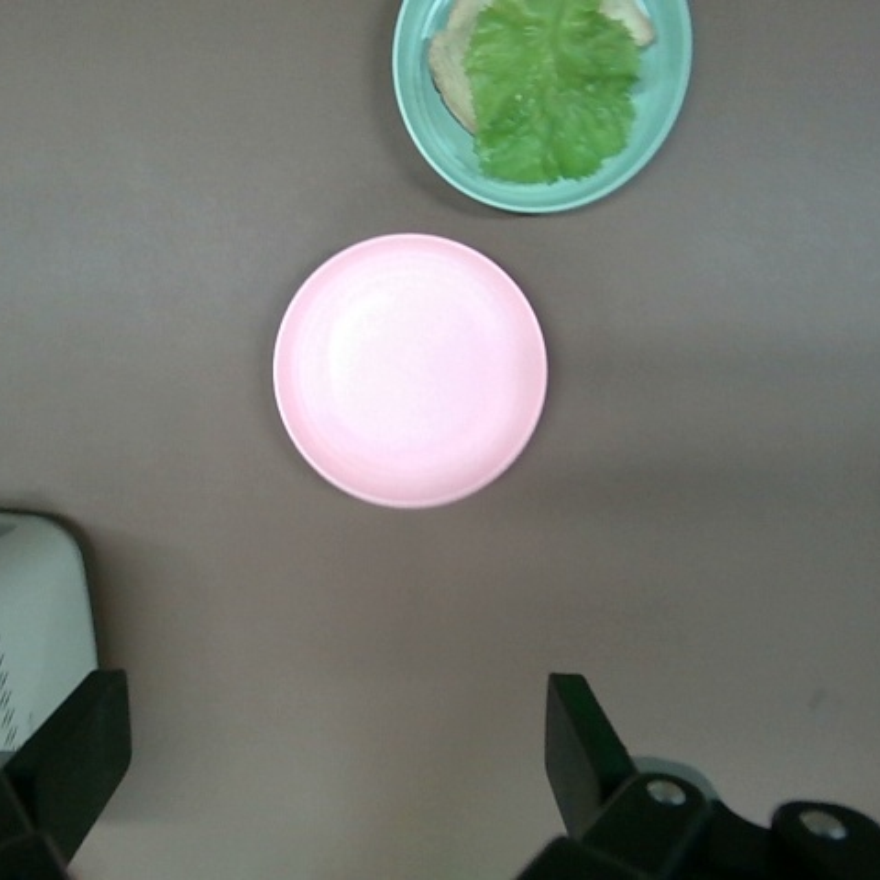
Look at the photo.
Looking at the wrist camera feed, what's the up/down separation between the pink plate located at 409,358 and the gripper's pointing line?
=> 3.8 in up
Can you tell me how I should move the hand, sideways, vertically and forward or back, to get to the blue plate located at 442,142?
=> 2.1 in to the right, 9.7 in up, 14.1 in forward
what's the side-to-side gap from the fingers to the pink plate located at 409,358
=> 1.2 in to the right
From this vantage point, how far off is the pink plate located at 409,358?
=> approx. 21.1 in
